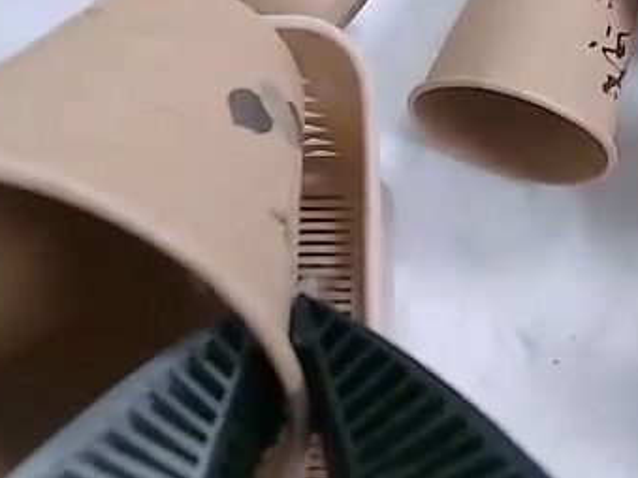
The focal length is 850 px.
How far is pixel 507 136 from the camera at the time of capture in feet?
1.121

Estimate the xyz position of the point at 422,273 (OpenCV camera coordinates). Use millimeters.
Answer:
(42, 14, 342)

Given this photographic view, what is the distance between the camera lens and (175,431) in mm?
101

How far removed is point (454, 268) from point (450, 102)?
67 millimetres

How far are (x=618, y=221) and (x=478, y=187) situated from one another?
55 mm

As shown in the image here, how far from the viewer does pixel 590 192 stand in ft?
1.095

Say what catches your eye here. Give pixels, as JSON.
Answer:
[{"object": "held paper cup", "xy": [55, 277]}]

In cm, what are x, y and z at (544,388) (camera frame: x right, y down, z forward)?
(8.6, 5.7, 33.0)

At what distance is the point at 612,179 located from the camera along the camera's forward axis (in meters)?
0.333

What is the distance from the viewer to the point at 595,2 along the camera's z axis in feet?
0.965

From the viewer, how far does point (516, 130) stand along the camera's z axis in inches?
13.43

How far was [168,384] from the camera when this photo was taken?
0.109 metres

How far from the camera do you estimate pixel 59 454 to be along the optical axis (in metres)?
0.096

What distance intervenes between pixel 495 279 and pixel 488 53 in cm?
9.4
